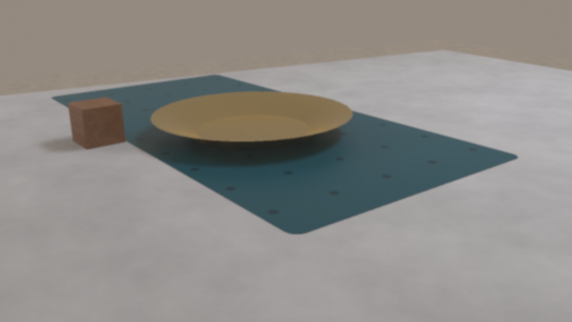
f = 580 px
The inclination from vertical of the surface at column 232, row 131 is 90°.
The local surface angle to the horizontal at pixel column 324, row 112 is 23°.
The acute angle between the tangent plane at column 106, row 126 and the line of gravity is 0°.
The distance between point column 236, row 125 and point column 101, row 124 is 128 mm.
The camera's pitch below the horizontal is 19°.
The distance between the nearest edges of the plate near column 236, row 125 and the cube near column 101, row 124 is 24 mm.
